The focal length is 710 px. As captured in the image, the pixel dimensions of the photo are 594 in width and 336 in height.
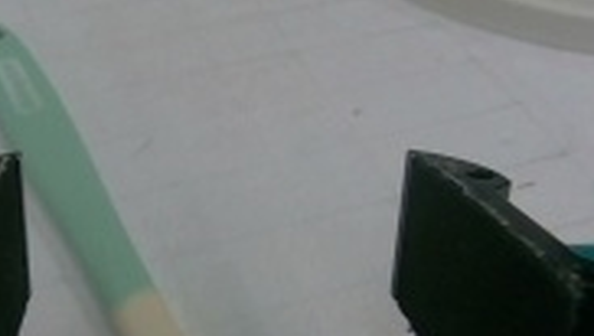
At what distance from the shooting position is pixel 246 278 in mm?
156

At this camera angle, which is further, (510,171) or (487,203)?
(510,171)

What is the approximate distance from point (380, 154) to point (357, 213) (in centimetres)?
2.1

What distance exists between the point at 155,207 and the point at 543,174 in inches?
3.78

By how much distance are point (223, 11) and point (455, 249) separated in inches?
5.89

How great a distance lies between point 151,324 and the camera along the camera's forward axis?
144mm

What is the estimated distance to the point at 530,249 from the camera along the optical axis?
0.264 ft

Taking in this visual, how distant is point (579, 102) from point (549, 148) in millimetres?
23

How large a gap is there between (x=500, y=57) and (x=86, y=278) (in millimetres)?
138

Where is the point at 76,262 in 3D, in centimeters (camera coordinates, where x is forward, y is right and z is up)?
(15.2, -4.9, -2.1)

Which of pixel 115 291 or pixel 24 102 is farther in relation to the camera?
pixel 24 102

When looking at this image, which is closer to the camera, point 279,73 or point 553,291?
point 553,291

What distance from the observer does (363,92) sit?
0.205 m

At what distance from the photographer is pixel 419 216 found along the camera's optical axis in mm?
102

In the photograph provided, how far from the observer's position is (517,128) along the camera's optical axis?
0.202 meters

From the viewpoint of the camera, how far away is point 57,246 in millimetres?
154

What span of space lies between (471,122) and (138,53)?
93mm

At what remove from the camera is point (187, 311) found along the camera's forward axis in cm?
14.8

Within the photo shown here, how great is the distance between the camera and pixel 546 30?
227 mm

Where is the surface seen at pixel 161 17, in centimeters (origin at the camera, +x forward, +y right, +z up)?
(21.8, -4.2, 4.7)

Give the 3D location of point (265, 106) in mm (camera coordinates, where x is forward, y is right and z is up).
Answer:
(195, -9, 17)

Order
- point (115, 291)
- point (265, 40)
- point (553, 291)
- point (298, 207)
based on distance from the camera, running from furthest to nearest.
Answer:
point (265, 40) > point (298, 207) > point (115, 291) > point (553, 291)

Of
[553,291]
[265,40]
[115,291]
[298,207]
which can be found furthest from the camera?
[265,40]
